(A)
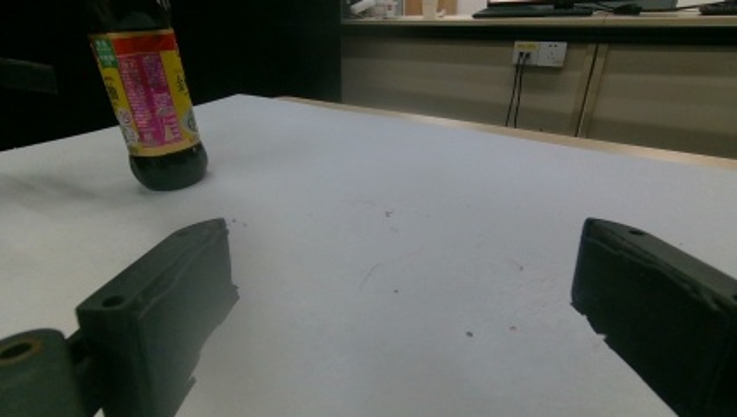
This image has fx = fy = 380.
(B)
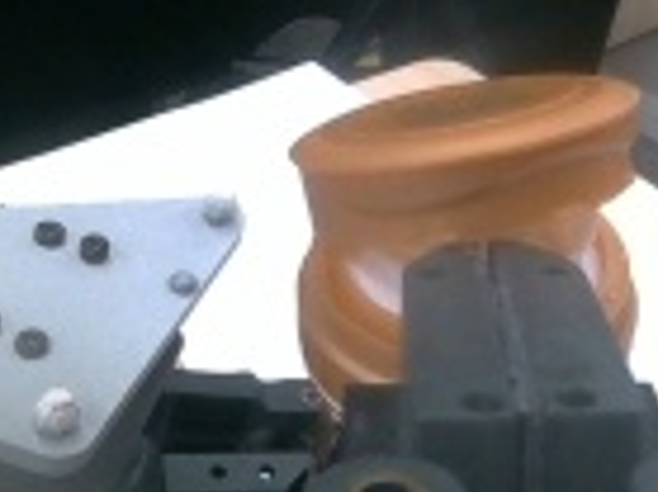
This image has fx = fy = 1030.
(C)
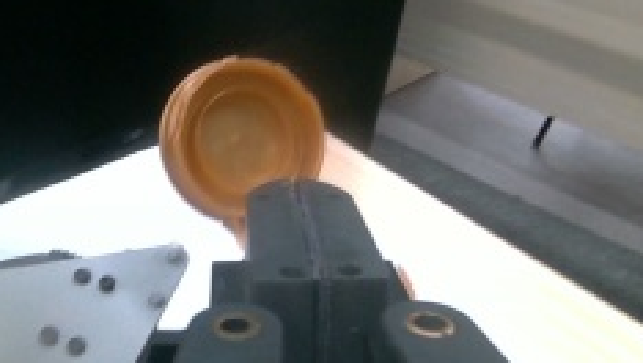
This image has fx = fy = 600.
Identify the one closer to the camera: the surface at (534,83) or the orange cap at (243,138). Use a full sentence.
Between the surface at (534,83) and the orange cap at (243,138), the one closer to the camera is the orange cap at (243,138).

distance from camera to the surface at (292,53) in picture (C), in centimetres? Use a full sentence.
The estimated depth of the surface at (292,53) in picture (C) from the camera is 127.6 centimeters.

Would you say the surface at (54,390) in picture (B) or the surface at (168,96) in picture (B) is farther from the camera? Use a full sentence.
Between the surface at (54,390) in picture (B) and the surface at (168,96) in picture (B), the object deeper in the scene is the surface at (168,96) in picture (B).

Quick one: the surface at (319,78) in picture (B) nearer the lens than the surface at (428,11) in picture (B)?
yep

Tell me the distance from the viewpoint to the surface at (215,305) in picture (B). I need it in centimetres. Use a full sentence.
Measured from the camera, the surface at (215,305) in picture (B) is 45.4 centimeters away.

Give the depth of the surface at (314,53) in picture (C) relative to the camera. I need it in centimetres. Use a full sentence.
Along the camera's viewing axis, the surface at (314,53) in picture (C) is 131.5 centimeters out.

